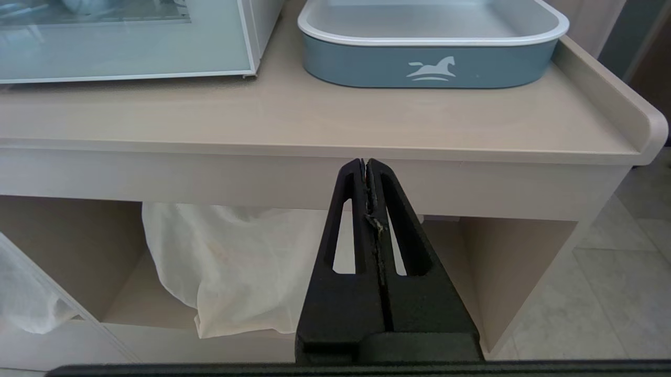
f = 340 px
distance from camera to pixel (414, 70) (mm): 400
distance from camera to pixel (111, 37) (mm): 397
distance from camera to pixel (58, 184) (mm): 406
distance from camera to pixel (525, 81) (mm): 410
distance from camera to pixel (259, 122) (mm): 371
